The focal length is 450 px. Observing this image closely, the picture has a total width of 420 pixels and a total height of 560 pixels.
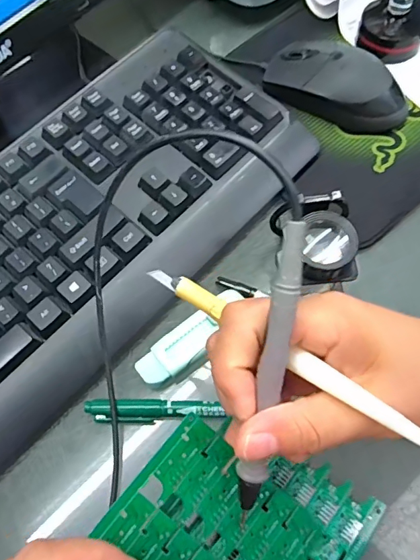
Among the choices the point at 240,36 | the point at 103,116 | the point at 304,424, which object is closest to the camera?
the point at 304,424

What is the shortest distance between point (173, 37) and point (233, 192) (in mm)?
143

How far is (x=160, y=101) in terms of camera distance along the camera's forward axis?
0.34 metres

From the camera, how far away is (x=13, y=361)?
264 millimetres

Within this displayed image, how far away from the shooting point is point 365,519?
0.22 meters

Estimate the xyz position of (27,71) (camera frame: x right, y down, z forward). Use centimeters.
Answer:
(-15.5, -17.5, 38.1)

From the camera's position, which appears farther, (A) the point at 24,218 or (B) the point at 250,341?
(A) the point at 24,218

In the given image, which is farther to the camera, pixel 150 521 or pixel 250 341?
pixel 150 521

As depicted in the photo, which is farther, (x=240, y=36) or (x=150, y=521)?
(x=240, y=36)

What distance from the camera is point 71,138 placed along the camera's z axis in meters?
0.32

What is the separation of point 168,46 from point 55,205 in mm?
166

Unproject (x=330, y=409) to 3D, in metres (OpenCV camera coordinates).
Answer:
(0.047, 0.051, 0.176)

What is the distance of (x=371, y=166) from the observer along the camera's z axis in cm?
35.5

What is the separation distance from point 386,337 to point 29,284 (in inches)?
8.22

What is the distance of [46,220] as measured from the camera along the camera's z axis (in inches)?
11.59

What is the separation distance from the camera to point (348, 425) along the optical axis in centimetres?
17.5

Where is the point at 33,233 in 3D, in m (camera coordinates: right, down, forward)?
(-0.116, -0.030, 0.290)

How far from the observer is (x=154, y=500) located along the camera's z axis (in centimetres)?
20.1

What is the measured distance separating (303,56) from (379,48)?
0.07 meters

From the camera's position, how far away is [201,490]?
20.7 cm

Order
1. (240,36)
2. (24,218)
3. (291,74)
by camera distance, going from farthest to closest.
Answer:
(240,36)
(291,74)
(24,218)

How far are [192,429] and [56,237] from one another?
0.16 meters

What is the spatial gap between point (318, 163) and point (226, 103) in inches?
3.25
